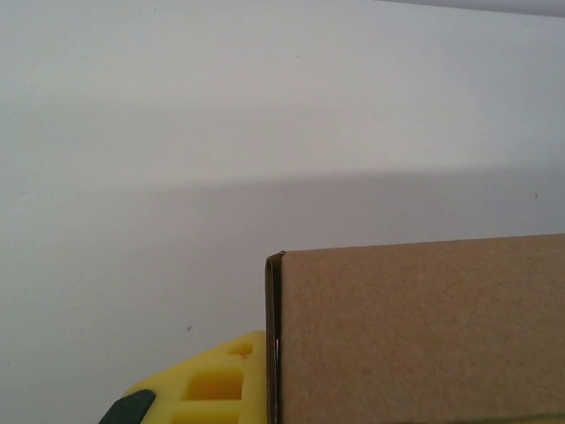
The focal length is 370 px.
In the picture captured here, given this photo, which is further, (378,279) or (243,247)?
(243,247)

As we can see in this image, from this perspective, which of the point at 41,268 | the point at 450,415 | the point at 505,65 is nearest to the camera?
the point at 450,415

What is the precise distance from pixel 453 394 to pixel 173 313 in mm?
152

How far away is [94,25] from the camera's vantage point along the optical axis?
0.950ft

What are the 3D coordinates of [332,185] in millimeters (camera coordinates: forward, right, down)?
(251, 33, -18)

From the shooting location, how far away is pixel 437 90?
13.15 inches

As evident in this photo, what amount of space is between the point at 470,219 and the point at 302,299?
222 mm

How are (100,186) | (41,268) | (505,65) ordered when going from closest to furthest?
(41,268)
(100,186)
(505,65)

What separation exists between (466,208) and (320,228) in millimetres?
113

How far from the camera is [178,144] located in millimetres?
243

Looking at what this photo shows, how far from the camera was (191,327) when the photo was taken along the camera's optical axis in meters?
0.184

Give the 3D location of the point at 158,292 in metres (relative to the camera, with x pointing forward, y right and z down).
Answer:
(0.190, -0.064, 0.041)

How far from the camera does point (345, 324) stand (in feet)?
0.237

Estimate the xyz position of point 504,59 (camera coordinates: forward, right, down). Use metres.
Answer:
(0.387, 0.231, -0.159)

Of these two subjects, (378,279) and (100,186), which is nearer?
(378,279)

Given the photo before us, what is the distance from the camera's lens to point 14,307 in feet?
0.564

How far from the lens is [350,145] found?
275 mm

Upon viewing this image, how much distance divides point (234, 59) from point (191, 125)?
0.082 metres

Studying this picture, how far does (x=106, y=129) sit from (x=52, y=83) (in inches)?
2.21

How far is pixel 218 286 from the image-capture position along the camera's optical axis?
198 mm

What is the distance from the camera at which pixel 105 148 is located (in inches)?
9.05

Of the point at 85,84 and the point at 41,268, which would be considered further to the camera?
the point at 85,84

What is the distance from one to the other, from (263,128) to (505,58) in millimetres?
293
